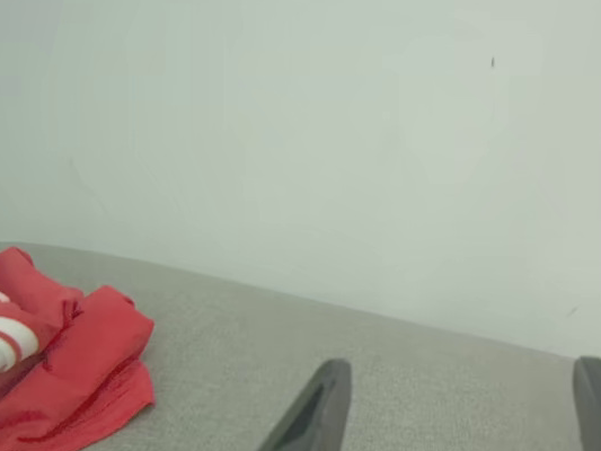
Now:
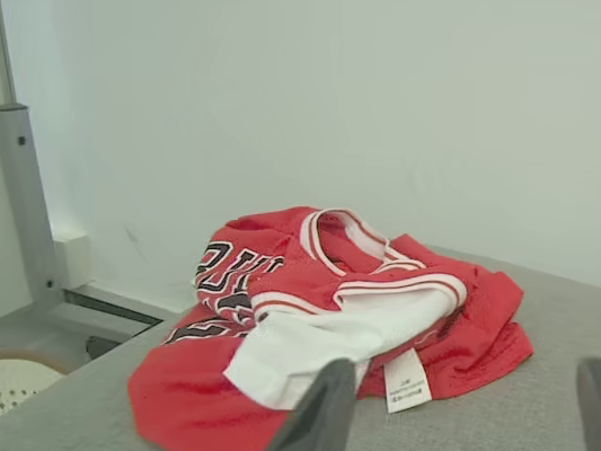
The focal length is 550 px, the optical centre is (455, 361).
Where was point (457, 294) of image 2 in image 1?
[13, 343]
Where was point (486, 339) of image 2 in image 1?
[77, 393]
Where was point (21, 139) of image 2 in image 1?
out of view
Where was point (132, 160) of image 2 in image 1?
out of view
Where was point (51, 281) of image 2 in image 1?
out of view
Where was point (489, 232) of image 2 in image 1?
[184, 234]
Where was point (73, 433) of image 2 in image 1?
out of view
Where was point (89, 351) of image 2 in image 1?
out of view
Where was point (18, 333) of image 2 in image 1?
out of view
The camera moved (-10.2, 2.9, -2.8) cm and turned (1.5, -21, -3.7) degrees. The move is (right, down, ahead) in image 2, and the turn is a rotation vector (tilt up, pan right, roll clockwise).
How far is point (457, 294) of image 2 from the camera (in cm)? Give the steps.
In image 1: (13, 343)
Lens distortion: too large to triangulate
Depth by eye ≈ 32.8 cm
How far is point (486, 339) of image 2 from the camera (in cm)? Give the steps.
In image 1: (77, 393)
Lens distortion: too large to triangulate
Depth by eye ≈ 34.9 cm
